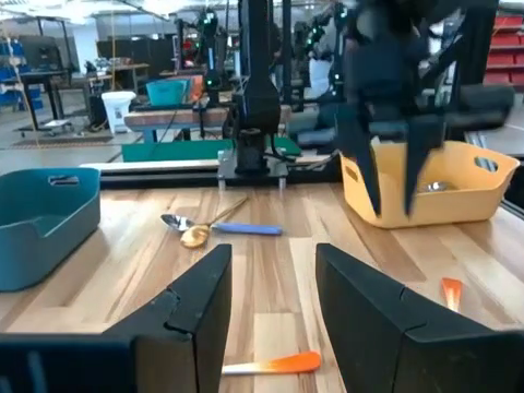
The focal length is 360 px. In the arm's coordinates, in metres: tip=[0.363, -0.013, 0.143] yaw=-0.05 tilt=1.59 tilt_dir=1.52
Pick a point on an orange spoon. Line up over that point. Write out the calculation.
Orange spoon: at (299, 364)
Going straight down, the gripper lands: below the image
Error right in the image ≈ 0.026 m
Error up in the image ≈ 0.114 m
Image right, in the arm's axes = (cos(yaw), sin(yaw)) = (cos(-0.05), sin(-0.05)) = (0.999, -0.050)
Image up, in the arm's axes = (-sin(yaw), cos(yaw)) = (0.050, 0.999)
Move = error right × image right + error up × image up = 0.026 × (0.999, -0.050) + 0.114 × (0.050, 0.999) = (0.032, 0.113) m
Target = tip + move = (0.363, -0.013) + (0.032, 0.113) = (0.395, 0.100) m
Distance to move = √(0.032² + 0.113²) = 0.117 m
Lined up already (within 0.02 m)? 0.117 ≥ 0.02, so no
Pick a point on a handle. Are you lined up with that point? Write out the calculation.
Handle: at (226, 227)
Going straight down, the gripper lands: below the image
Error right in the image ≈ -0.040 m
Error up in the image ≈ 0.343 m
Image right, in the arm's axes = (cos(yaw), sin(yaw)) = (cos(-0.05), sin(-0.05)) = (0.999, -0.050)
Image up, in the arm's axes = (-sin(yaw), cos(yaw)) = (0.050, 0.999)
Move = error right × image right + error up × image up = -0.040 × (0.999, -0.050) + 0.343 × (0.050, 0.999) = (-0.023, 0.345) m
Target = tip + move = (0.363, -0.013) + (-0.023, 0.345) = (0.340, 0.332) m
Distance to move = √((-0.023)² + 0.345²) = 0.346 m
Lined up (within 0.02 m)? 0.346 ≥ 0.02, so no
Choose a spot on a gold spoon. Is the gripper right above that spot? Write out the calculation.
Gold spoon: at (194, 236)
Going straight down, the gripper lands: below the image
Error right in the image ≈ -0.080 m
Error up in the image ≈ 0.322 m
Image right, in the arm's axes = (cos(yaw), sin(yaw)) = (cos(-0.05), sin(-0.05)) = (0.999, -0.050)
Image up, in the arm's axes = (-sin(yaw), cos(yaw)) = (0.050, 0.999)
Move = error right × image right + error up × image up = -0.080 × (0.999, -0.050) + 0.322 × (0.050, 0.999) = (-0.064, 0.326) m
Target = tip + move = (0.363, -0.013) + (-0.064, 0.326) = (0.299, 0.313) m
Distance to move = √((-0.064)² + 0.326²) = 0.332 m
Lined up (within 0.02 m)? 0.332 ≥ 0.02, so no
